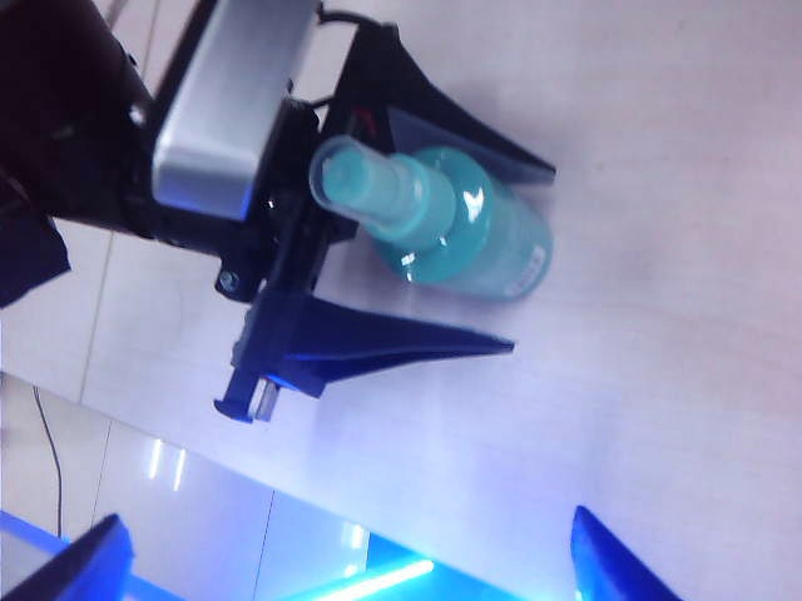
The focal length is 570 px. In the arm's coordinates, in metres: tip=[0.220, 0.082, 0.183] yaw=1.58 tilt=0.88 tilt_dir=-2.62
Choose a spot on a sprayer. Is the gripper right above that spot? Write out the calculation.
Sprayer: at (483, 244)
Where the gripper would land: (590, 458)
Error right in the image ≈ -0.011 m
Error up in the image ≈ 0.070 m
Image right, in the arm's axes = (cos(yaw), sin(yaw)) = (cos(1.58), sin(1.58)) = (-0.009, 1.000)
Image up, in the arm's axes = (-sin(yaw), cos(yaw)) = (-1.000, -0.009)
Move = error right * image right + error up * image up = -0.011 * (-0.009, 1.000) + 0.070 * (-1.000, -0.009) = (-0.070, -0.012) m
Target = tip + move = (0.220, 0.082) + (-0.070, -0.012) = (0.150, 0.070) m
Length of the move = sqrt((-0.070)^2 + (-0.012)^2) = 0.071 m
Lined up (within 0.02 m)? 0.071 >= 0.02, so no
